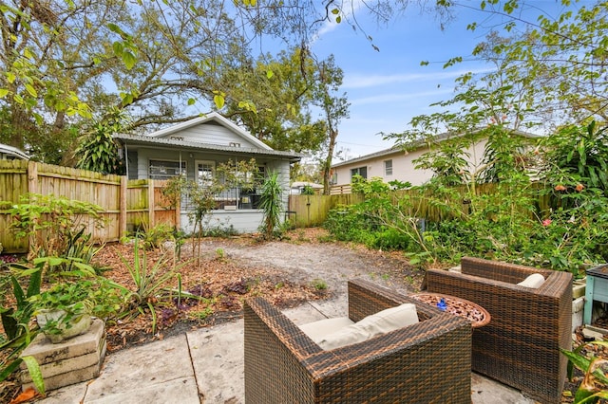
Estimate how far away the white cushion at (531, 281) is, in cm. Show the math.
Opposite edges: (517, 284), (545, 278)
True size: about 21.9 cm
Apparent size = sqrt((545 - 517)^2 + (284 - 278)^2) = 29 px
Focal length: about 260 px
Depth = focal length * true size / apparent size = 260 * 21.9 / 29 = 196.3 cm
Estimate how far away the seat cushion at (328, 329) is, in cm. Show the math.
Opposite edges: (306, 334), (353, 322)
True size: about 34.0 cm
Apparent size = sqrt((353 - 306)^2 + (334 - 322)^2) = 49 px
Depth = focal length * true size / apparent size = 260 * 34.0 / 49 = 180.4 cm
